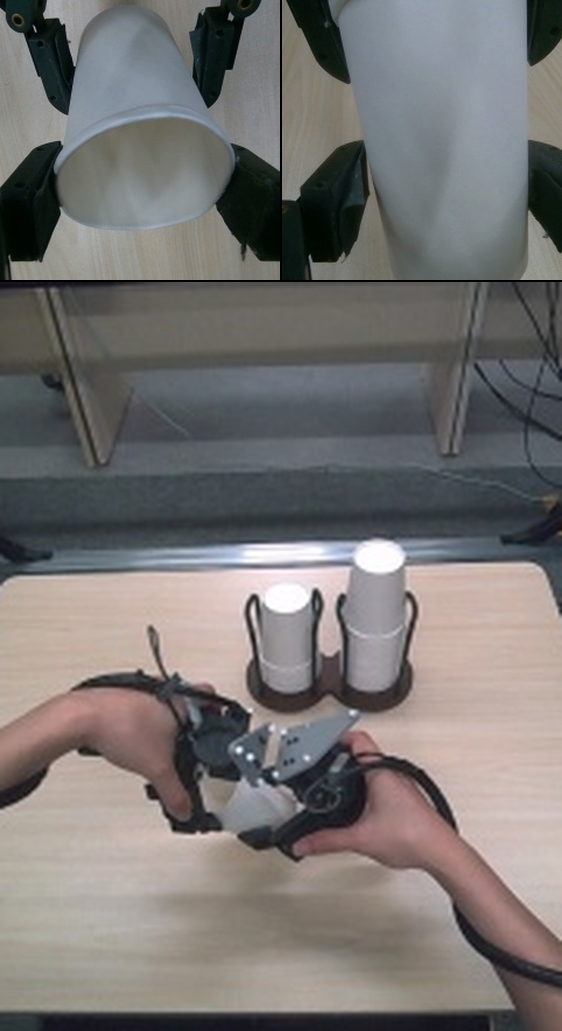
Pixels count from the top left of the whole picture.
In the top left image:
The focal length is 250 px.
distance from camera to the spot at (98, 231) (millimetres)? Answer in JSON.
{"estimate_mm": 209}
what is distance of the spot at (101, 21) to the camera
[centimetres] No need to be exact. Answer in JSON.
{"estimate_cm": 11}
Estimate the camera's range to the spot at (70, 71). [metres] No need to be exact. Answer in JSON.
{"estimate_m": 0.12}
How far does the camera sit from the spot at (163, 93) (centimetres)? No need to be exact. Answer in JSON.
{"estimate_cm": 7}
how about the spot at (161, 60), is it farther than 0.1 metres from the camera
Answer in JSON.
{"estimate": false}
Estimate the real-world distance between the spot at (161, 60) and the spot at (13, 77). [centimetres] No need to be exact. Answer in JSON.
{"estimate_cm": 15}
